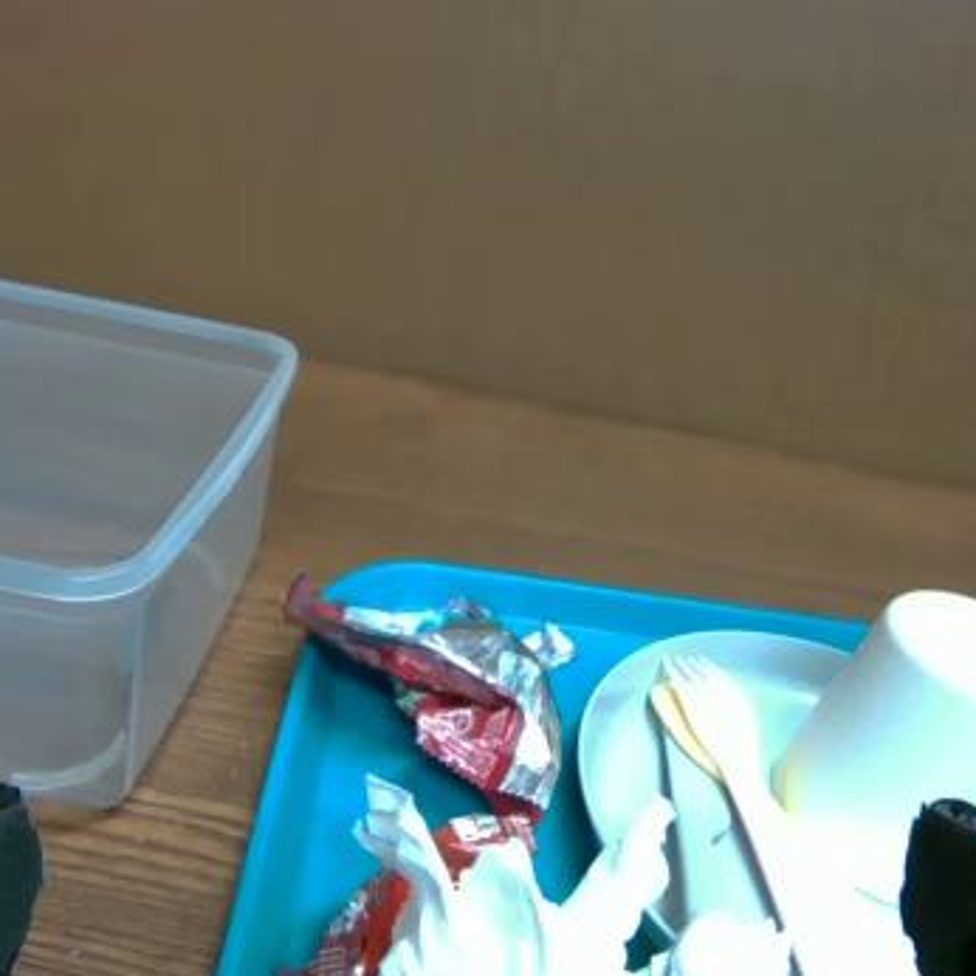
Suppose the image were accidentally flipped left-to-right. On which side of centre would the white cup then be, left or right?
left
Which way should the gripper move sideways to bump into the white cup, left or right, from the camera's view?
right
